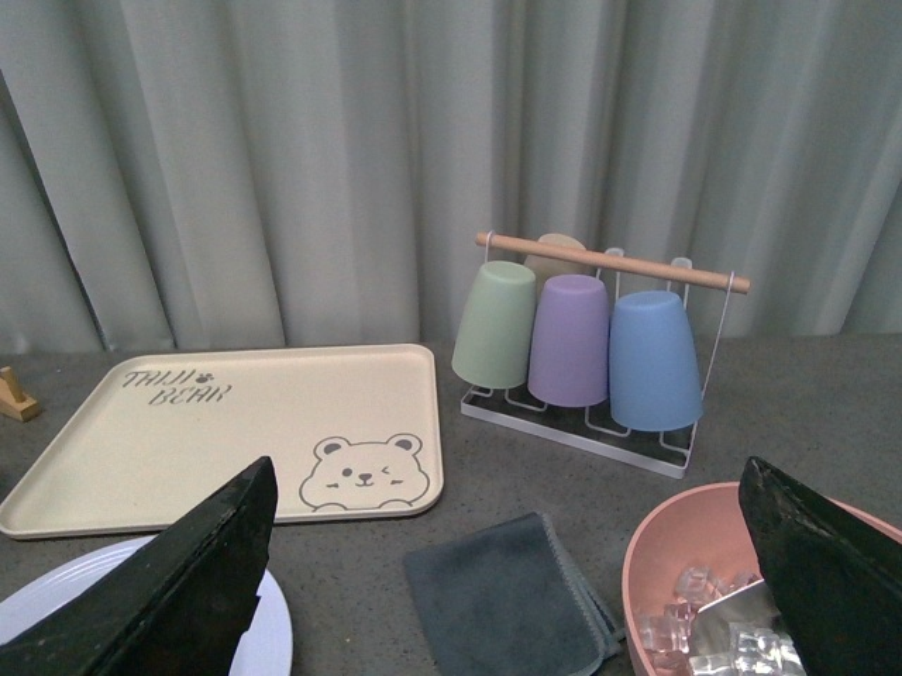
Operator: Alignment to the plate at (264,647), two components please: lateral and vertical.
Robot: 13.0 cm to the left and 28.1 cm down
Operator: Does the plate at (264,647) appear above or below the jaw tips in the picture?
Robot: Below
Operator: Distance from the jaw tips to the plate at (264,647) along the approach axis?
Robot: Approx. 13.8 cm
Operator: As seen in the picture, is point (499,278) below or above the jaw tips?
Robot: Above
